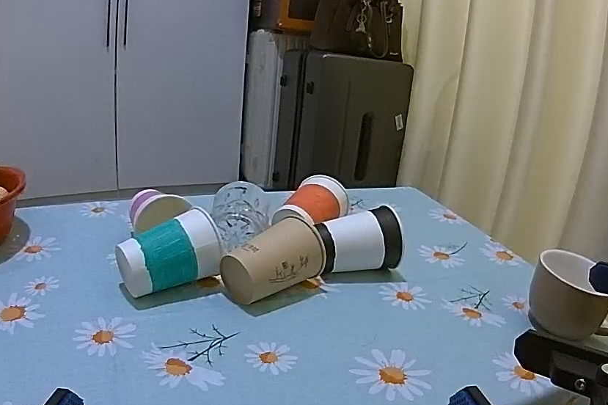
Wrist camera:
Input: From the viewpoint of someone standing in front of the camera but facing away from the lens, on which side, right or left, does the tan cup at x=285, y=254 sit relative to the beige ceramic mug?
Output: Left
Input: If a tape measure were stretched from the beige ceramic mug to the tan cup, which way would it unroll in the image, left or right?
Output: Left
